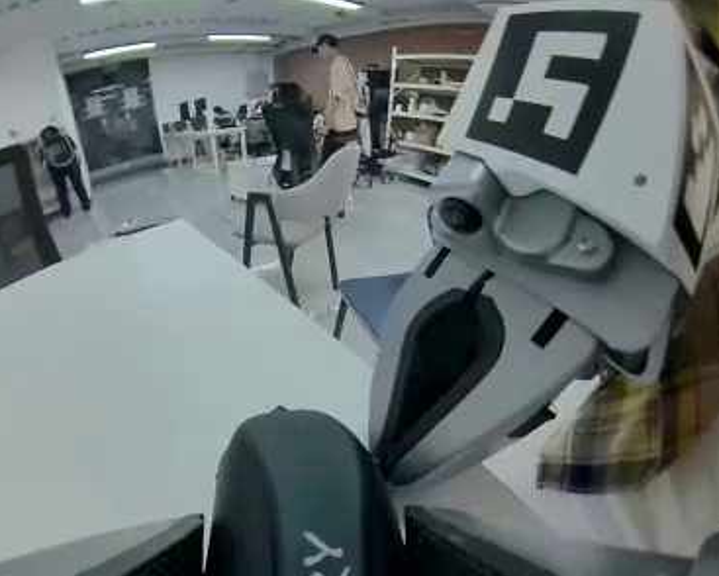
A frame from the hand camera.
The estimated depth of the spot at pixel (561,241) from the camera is 92 millimeters.
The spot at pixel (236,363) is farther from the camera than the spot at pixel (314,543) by 123 millimeters.
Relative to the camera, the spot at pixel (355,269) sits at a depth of 2357 millimeters.
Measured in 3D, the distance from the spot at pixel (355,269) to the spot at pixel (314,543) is 2297 millimeters.
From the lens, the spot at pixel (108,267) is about 302 millimeters away.
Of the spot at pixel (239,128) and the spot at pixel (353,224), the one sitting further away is the spot at pixel (239,128).
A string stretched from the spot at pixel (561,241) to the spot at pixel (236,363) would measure 196 millimeters.
